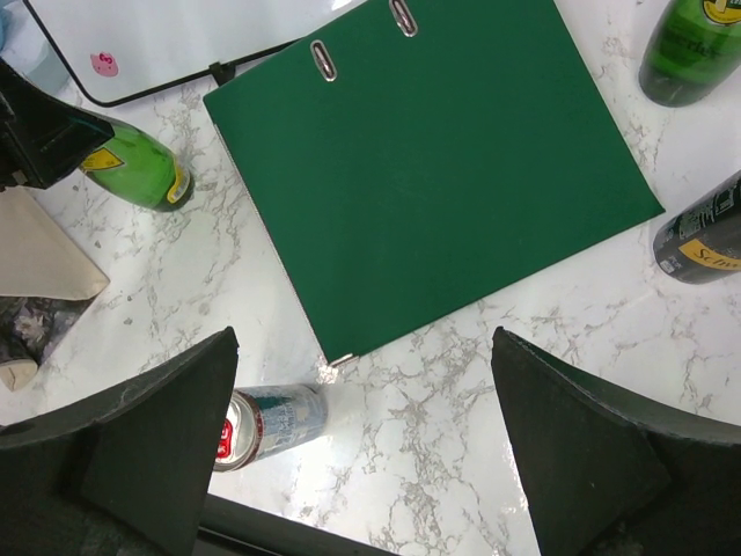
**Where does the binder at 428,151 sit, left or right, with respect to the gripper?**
Right.

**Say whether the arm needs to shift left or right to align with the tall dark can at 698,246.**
Right.

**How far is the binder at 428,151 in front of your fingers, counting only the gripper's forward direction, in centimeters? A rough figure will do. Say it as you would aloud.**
Twenty-six centimetres.

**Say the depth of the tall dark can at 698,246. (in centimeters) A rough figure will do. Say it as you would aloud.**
Thirty centimetres.

